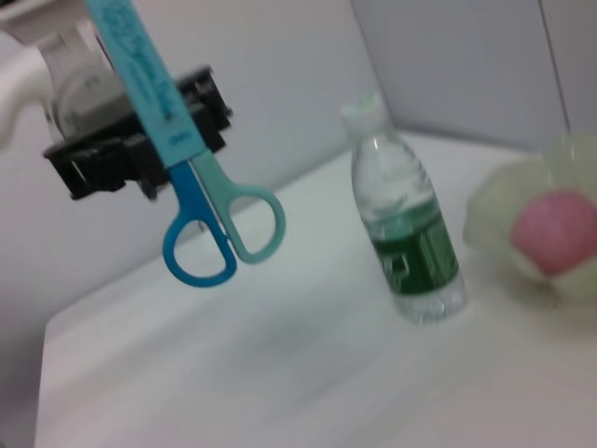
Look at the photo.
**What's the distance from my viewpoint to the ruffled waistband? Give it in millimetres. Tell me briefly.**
This photo doesn't show any ruffled waistband.

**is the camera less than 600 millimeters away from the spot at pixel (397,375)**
yes

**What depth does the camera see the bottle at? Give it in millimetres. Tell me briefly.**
The bottle lies at roughly 417 millimeters from the camera.

